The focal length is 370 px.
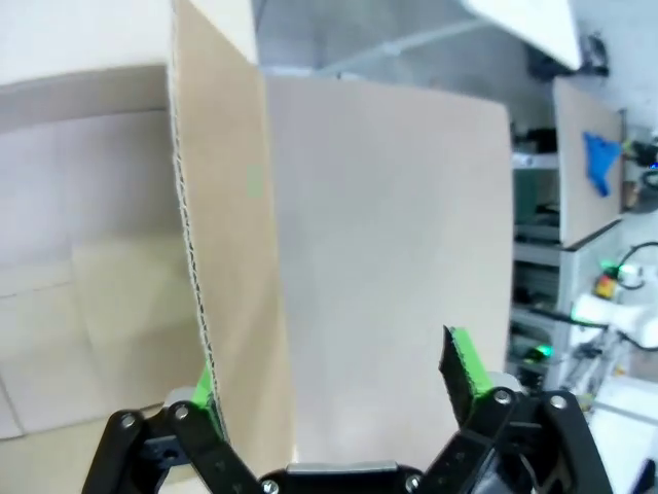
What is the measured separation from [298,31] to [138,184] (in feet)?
3.94

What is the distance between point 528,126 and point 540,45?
177.5cm

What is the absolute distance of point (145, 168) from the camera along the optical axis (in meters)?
0.26

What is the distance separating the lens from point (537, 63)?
6.622 ft

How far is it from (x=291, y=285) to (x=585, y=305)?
4.341ft

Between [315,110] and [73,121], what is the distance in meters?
0.22

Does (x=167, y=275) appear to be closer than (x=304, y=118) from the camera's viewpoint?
Yes

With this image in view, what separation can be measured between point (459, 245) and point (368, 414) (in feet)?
0.82

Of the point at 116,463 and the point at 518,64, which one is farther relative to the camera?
the point at 518,64

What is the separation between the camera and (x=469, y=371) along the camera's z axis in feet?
0.36

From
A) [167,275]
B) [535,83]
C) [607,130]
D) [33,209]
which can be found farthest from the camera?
[535,83]

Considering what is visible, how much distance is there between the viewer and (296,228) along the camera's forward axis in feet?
1.14

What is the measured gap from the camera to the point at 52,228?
0.731ft

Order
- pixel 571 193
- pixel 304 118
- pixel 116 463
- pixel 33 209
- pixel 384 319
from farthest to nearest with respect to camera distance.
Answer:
pixel 571 193 > pixel 384 319 > pixel 304 118 > pixel 33 209 > pixel 116 463

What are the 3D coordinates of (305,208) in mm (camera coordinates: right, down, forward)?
(-22, -43, 348)

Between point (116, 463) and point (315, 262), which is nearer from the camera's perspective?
point (116, 463)

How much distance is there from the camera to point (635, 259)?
1.60 metres

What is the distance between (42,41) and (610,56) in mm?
2854

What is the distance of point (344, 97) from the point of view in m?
0.36

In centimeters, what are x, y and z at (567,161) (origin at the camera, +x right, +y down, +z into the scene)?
(75.9, -29.9, 100.8)

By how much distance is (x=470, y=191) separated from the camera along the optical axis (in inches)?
19.08

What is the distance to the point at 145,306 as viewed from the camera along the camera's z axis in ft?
0.89

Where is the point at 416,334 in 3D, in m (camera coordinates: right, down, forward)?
(0.110, 0.102, 0.459)
